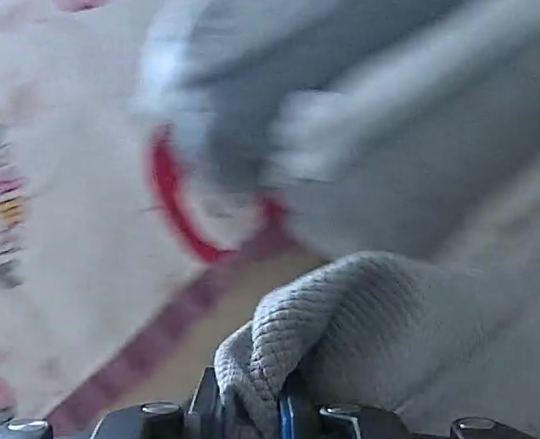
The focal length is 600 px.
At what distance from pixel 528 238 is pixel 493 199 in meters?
0.031

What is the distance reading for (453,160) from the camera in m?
0.287

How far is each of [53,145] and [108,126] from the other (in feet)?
0.232

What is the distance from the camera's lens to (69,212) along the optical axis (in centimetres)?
70.0

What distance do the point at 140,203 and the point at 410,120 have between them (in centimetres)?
47.3

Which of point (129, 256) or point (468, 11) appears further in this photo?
point (129, 256)

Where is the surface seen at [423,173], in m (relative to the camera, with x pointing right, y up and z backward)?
(0.074, 0.022, -0.288)

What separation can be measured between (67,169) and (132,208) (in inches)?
3.58

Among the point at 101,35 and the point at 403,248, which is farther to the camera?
the point at 101,35

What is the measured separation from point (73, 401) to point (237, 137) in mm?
585

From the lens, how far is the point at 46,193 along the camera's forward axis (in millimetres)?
693

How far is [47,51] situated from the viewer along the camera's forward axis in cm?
66.6

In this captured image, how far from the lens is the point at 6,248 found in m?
0.699

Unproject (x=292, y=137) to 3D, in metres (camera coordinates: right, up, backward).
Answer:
(0.011, 0.039, -0.289)

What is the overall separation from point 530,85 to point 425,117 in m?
0.059

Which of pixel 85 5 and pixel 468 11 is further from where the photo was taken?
pixel 85 5

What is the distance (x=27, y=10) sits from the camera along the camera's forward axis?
2.155ft

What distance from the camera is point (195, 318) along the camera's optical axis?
0.743m

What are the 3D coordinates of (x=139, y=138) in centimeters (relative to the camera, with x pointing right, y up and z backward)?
(-15.0, 9.4, -69.3)

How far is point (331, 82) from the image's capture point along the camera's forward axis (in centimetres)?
28.2

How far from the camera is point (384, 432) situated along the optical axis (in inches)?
3.46
